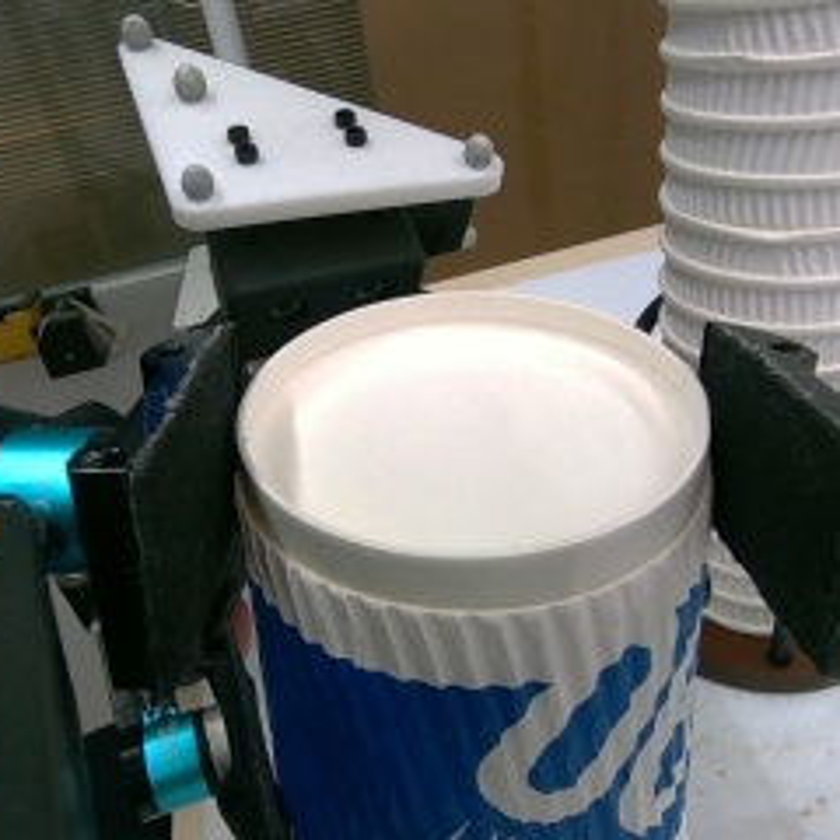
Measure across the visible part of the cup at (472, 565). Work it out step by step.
Physical size ~ 5.4 cm
Edges: (250, 565), (705, 565)
Apparent size = 705 - 250 = 455 px
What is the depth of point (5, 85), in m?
2.261
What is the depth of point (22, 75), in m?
2.259
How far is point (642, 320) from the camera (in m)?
0.275
